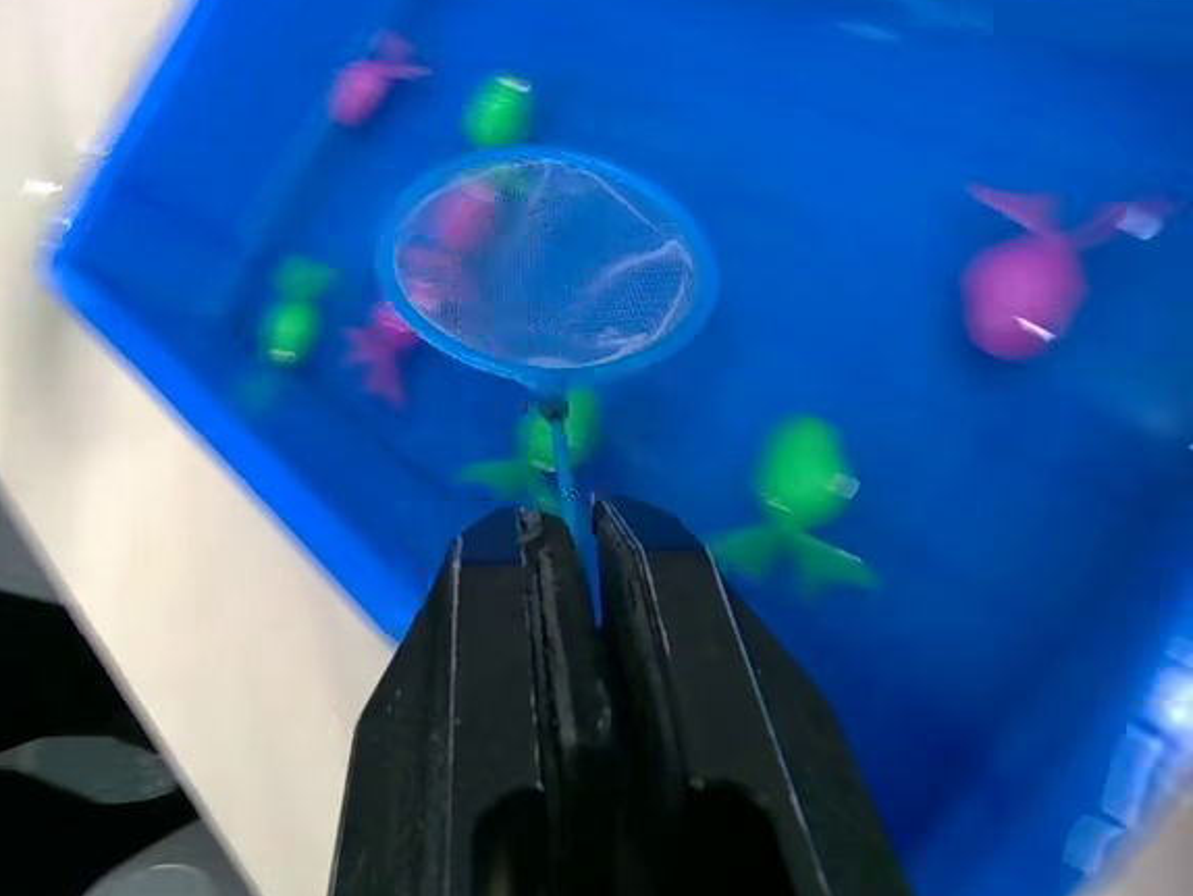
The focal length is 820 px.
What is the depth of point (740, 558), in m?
0.185
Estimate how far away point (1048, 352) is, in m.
0.170
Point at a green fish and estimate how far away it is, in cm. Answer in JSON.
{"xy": [807, 487], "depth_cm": 18.0}
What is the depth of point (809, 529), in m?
0.181
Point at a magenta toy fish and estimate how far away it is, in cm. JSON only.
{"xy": [377, 344], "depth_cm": 25.7}
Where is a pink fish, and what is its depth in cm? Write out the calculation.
Position in the image: (364, 82)
Edges: (329, 110), (410, 49)
Size in pixels = √((410 - 329)² + (110 - 49)²) = 101 px
Actual size ≈ 3.7 cm
Distance from the camera = focal length · actual size / size in pixels = 820 · 3.7 / 101 = 30.0 cm
